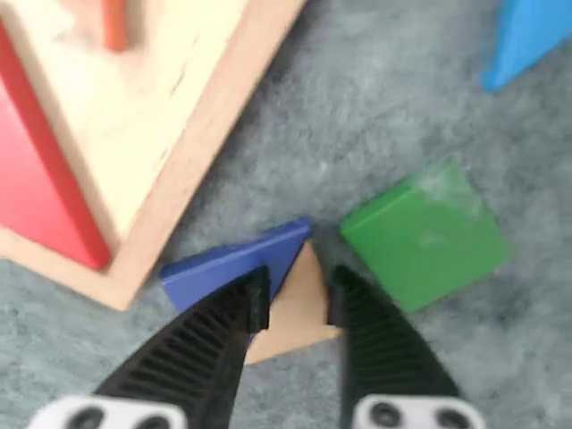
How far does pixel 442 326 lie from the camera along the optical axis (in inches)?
5.31

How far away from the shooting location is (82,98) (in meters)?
0.10

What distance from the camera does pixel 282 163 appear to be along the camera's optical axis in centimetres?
11.1

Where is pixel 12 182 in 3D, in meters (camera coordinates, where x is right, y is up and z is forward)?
(-0.072, 0.007, 0.110)

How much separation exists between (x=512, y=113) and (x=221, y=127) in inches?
2.93

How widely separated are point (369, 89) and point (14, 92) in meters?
0.09

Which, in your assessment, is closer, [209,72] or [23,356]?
[209,72]

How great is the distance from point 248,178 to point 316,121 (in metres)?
0.02

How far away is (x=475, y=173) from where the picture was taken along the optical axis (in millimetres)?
111

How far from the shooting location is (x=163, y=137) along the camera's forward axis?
0.11 m

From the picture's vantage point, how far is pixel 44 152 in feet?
0.35

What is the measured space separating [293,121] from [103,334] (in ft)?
0.32

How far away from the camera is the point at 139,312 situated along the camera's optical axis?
0.14 m

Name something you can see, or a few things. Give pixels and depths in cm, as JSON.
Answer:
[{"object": "tan triangle", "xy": [299, 314], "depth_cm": 13.3}, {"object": "dark blue triangle", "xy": [234, 261], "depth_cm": 12.2}, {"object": "green square", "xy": [420, 238], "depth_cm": 11.6}]

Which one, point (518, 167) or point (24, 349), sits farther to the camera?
point (24, 349)

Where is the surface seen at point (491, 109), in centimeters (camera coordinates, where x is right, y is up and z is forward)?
(5.3, 2.6, 10.4)

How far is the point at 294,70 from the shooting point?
10.1 centimetres
